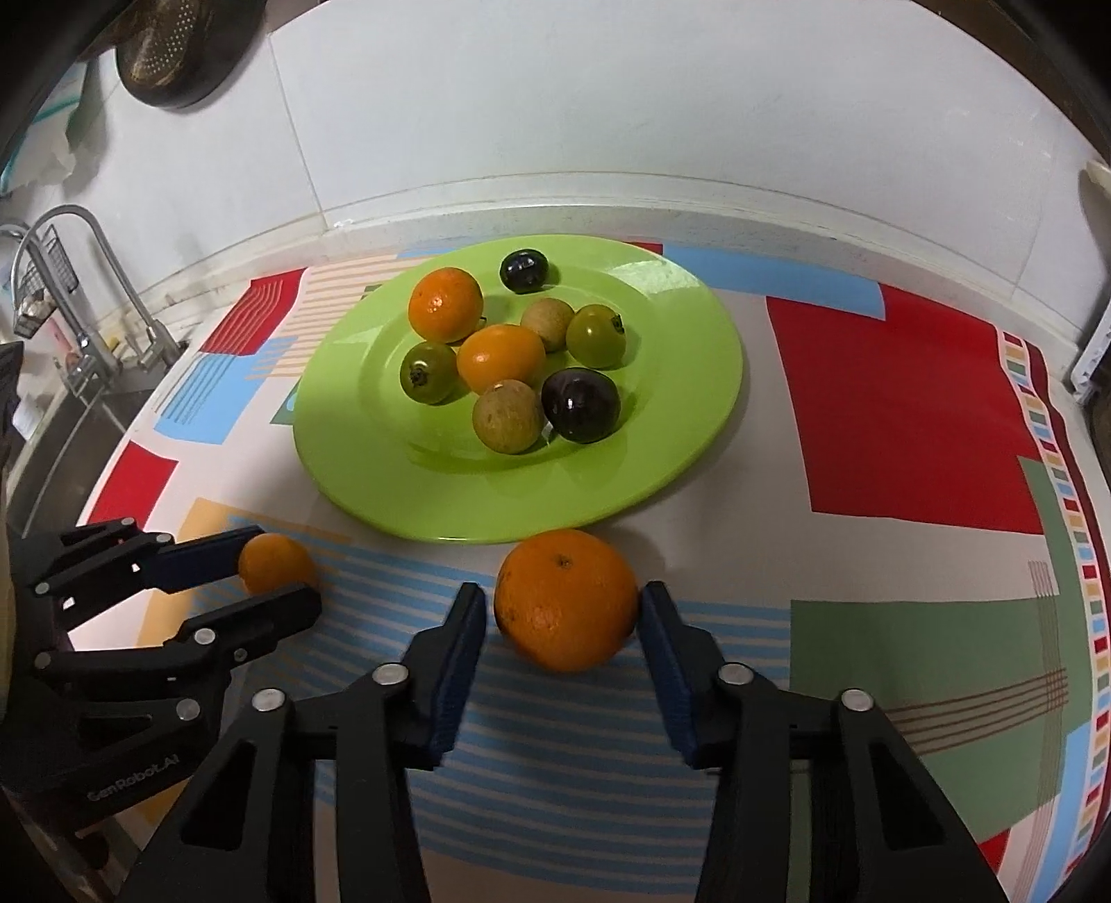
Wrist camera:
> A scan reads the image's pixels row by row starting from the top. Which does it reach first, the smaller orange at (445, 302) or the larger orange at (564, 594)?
the smaller orange
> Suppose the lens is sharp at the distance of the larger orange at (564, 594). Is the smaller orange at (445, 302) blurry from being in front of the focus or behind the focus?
behind the focus
